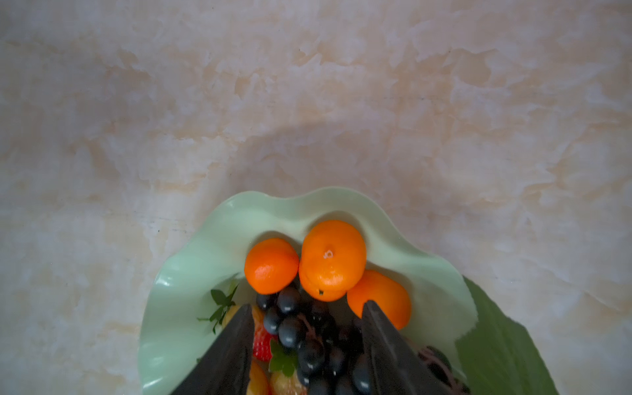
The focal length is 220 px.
Answer farther or closer: relative to the camera, which way must the pale green fruit bowl located at (191, 273) move to reach the green leaf located at (495, 341)?
closer

From the wrist camera's view, toward which side should the pale green fruit bowl located at (191, 273) be moved to get in line with the gripper?
right

Which way sideways should the green leaf located at (495, 341) move so that it sits halfway across the photo horizontally?
left

